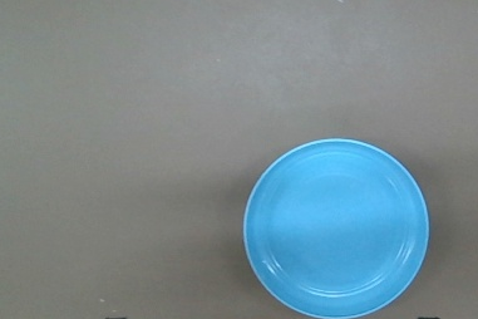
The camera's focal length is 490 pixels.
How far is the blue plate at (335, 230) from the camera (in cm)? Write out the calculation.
Real size ≈ 19.8 cm
Opposite edges: (244, 229), (428, 229)
Size in the image = 428 - 244 = 184 px
Depth = focal length · real size / size in the image = 490 · 19.8 / 184 = 52.7 cm
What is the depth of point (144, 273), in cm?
55.1
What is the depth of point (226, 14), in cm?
52.6
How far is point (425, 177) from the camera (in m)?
0.54
